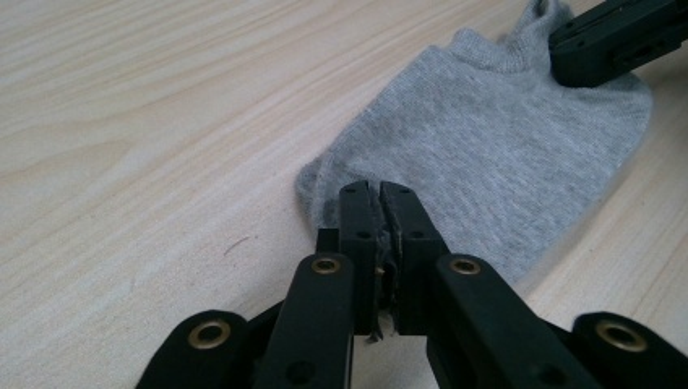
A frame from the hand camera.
Q1. Distance of pixel (369, 143) from camera < 7 centimetres?
A1. no

Q2. At what distance from the camera does the sock seen at (495, 146) appear (centimeters)? Say it as you would aloud.
A2. thirteen centimetres

Q3. how much further back is pixel (399, 162) compared to pixel (205, 346)
In centimeters, please. Say it as you would aloud.
A3. six centimetres

Q4. Is it pixel (500, 39) or pixel (130, 258) that's closer to the camera?
A4. pixel (130, 258)

Q5. Measure how much further back pixel (343, 180) is relative to pixel (276, 373). In centimeters, please. Say it as you would aloud.
A5. six centimetres

Q6. Let me check the distance from pixel (369, 143) to the sock seen at (495, 146). In centimeters, please. Say it as you would aloud.
A6. five centimetres

